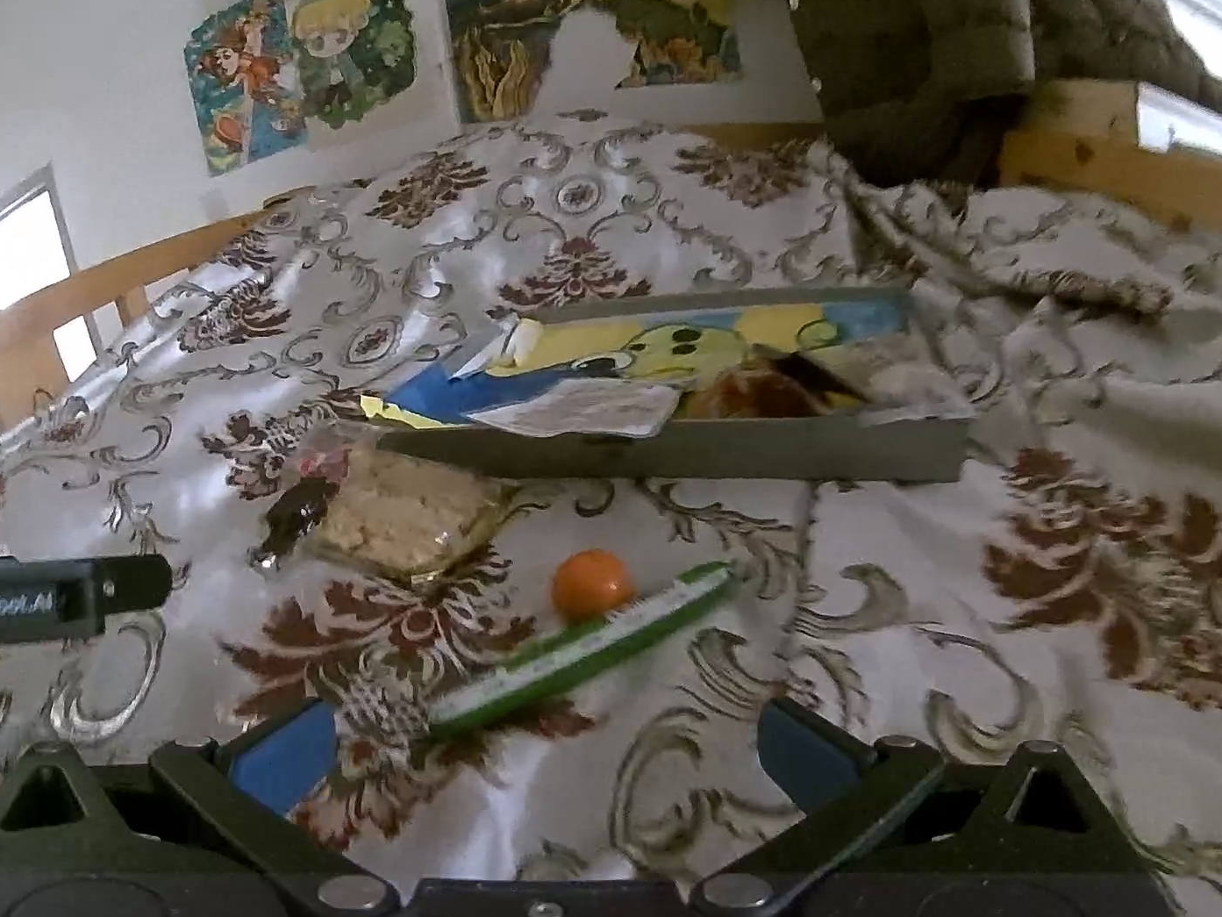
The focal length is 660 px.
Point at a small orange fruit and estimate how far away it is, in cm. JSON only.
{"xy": [592, 584], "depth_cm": 26.8}
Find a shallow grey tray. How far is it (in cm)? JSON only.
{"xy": [715, 457], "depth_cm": 32.1}
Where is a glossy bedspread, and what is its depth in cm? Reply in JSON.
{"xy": [846, 686], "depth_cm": 18.1}
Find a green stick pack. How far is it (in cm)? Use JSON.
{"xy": [583, 651], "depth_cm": 24.4}
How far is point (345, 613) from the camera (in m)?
0.29
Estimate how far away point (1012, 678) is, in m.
0.17
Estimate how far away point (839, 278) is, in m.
0.53
